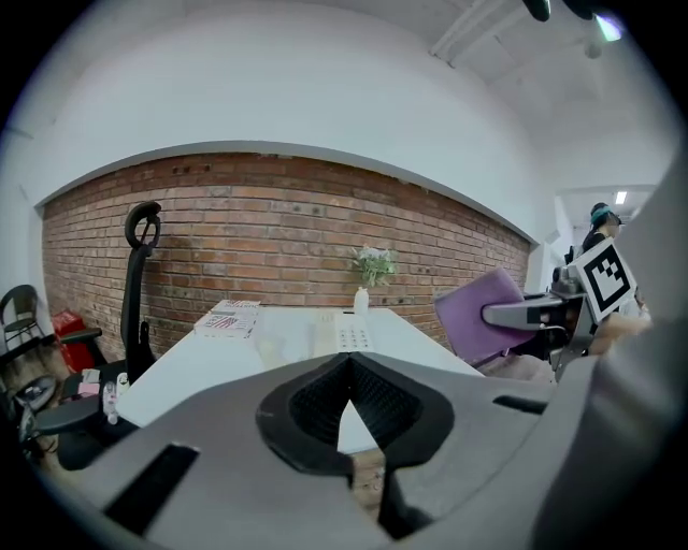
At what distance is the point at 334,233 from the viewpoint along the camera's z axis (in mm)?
732

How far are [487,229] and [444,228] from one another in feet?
1.784

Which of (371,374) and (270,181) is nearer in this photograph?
(371,374)

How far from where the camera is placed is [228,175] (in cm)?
56.8

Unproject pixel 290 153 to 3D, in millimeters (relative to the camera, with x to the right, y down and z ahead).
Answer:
(-231, -512, 574)

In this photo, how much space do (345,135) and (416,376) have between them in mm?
779

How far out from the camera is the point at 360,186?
733mm

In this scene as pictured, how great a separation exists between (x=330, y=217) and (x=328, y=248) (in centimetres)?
14.4

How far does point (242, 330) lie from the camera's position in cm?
41.4

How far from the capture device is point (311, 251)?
0.715 metres

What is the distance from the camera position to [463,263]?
98.9 centimetres

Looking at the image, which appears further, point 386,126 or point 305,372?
point 386,126

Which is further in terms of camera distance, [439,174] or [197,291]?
[439,174]

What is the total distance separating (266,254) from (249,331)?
0.343 metres

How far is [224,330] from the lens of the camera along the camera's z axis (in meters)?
0.394

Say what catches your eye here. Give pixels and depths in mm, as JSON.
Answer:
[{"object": "phone", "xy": [341, 334], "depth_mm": 433}]

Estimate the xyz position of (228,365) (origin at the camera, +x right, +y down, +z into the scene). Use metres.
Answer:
(-0.271, 0.213, 0.299)

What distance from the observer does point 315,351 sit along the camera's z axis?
0.375 metres
